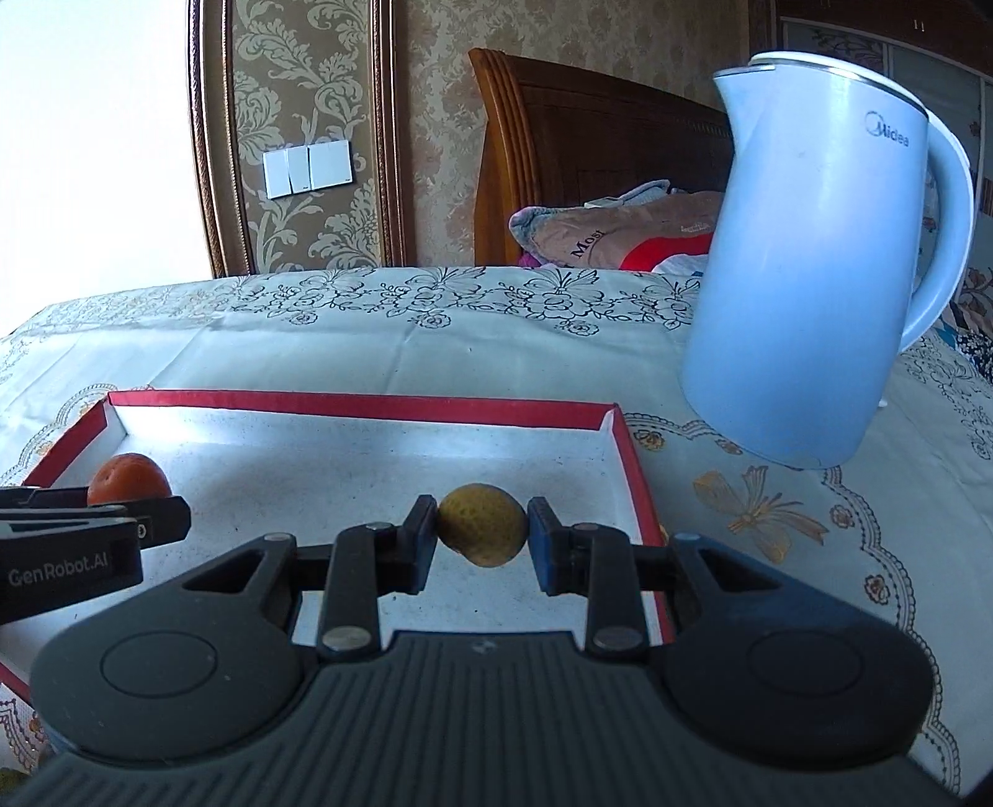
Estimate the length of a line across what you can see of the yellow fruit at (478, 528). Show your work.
Real size: about 2.2 cm
Edges: (462, 554), (503, 491)
Apparent size = sqrt((503 - 462)^2 + (554 - 491)^2) = 75 px
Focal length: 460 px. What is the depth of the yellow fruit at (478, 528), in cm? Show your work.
Distance from the camera = focal length * real size / apparent size = 460 * 2.2 / 75 = 13.5 cm
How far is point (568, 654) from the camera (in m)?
0.053
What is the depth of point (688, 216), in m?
1.158
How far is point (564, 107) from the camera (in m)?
1.056
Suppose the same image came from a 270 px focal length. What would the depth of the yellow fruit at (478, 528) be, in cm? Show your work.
Distance from the camera = focal length * real size / apparent size = 270 * 2.2 / 75 = 7.9 cm
